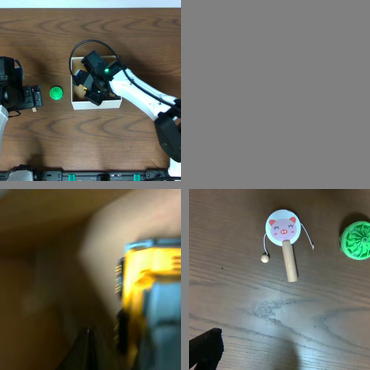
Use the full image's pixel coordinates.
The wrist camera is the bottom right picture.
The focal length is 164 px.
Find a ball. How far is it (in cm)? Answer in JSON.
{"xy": [360, 239], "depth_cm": 21.6}
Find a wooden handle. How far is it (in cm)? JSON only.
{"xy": [290, 262], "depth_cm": 23.4}
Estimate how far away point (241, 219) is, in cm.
23.5
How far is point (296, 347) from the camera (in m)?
0.275
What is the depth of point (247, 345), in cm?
27.2
